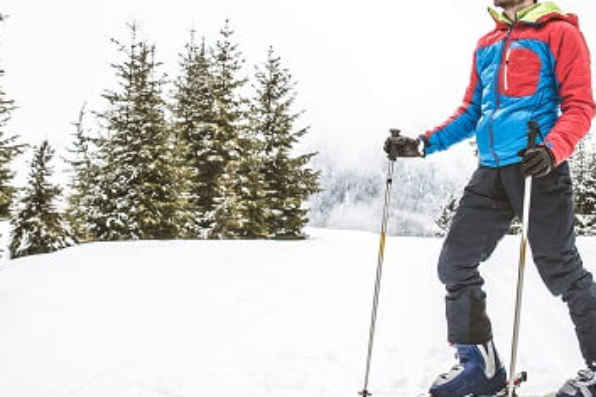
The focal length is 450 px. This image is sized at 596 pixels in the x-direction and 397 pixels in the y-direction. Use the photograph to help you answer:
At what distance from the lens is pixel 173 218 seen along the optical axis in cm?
1770

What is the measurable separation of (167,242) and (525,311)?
30.4 ft

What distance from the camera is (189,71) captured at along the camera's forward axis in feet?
70.6

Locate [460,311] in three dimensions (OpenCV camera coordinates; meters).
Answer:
(1.08, 0.74, 2.91)

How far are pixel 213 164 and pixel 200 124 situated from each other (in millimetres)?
1899

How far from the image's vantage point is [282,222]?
20.5 meters

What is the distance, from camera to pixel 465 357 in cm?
295

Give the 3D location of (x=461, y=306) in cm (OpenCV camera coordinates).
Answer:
(109, 71, 291)

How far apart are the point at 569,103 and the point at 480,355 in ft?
5.51

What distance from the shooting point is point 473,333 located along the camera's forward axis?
2.89 meters

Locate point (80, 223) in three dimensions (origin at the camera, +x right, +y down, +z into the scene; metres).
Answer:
(-9.26, 1.04, 19.83)

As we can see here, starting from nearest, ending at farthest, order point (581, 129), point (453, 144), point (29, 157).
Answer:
1. point (581, 129)
2. point (453, 144)
3. point (29, 157)

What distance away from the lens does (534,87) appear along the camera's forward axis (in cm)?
261

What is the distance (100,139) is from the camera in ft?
60.2

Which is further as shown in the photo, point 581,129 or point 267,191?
point 267,191

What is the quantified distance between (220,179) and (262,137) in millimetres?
3079

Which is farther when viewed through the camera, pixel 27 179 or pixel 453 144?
pixel 27 179

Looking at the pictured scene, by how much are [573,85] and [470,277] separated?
134 centimetres

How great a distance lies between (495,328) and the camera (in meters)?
4.69

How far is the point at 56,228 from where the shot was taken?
741 inches

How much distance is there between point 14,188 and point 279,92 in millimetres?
12030

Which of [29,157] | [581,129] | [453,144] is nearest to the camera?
[581,129]

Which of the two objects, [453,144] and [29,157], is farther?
[29,157]
